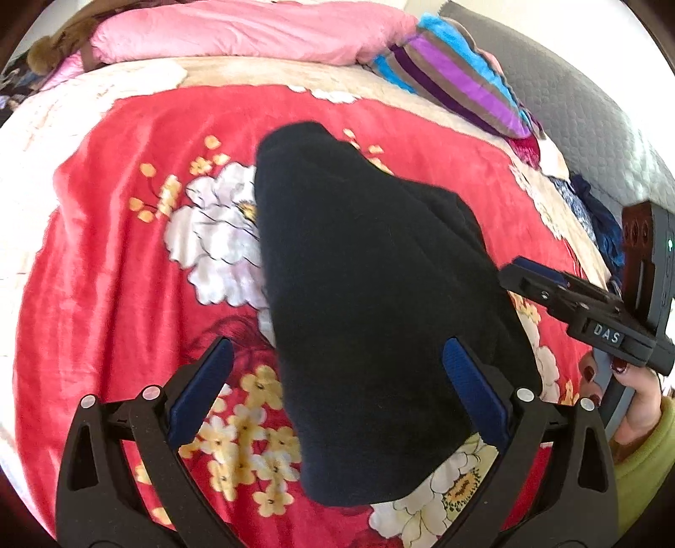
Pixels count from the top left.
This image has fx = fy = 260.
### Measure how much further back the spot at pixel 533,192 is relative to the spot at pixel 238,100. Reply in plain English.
Approximately 19.5 centimetres.

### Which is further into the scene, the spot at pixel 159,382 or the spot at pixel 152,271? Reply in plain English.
The spot at pixel 152,271 is further.

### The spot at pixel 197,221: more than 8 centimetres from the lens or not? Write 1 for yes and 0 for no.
1

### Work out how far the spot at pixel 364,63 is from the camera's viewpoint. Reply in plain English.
Around 61.2 centimetres.

